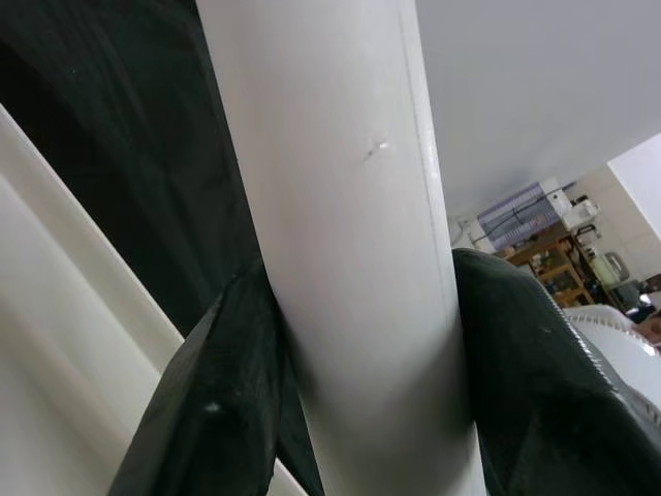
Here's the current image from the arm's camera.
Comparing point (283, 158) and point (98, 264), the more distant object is point (98, 264).
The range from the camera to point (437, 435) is 7.2 cm.
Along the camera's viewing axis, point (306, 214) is 6.5 cm out.
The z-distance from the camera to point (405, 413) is 7.0 cm.
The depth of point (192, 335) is 6.9 cm.
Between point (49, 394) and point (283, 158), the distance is 19.9 cm.
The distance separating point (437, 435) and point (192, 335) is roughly 4.4 cm.
